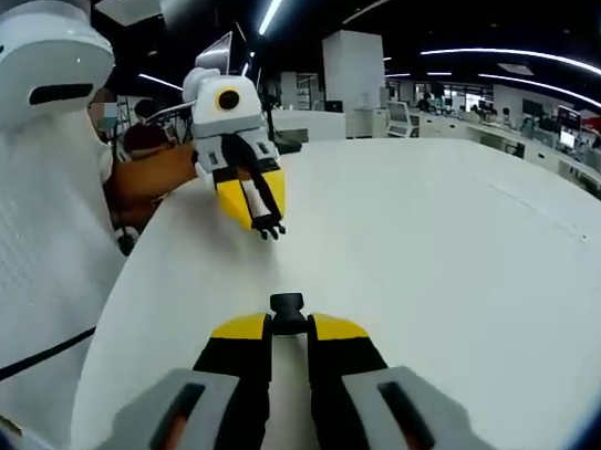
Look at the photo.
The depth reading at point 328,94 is 4.781m.
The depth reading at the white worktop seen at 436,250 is 0.202m.
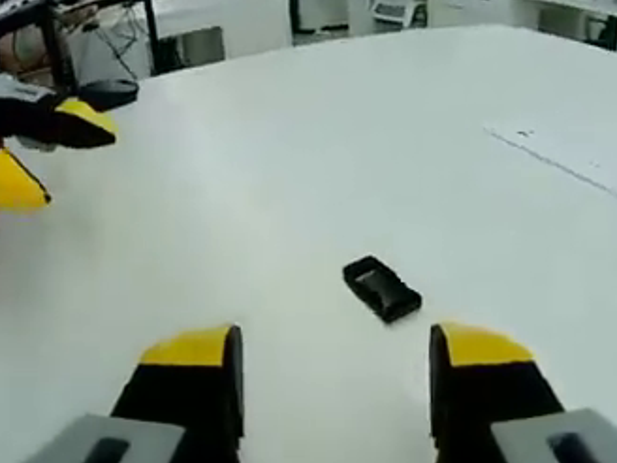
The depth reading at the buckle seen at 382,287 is 0.189m.
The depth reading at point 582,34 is 2.049m.
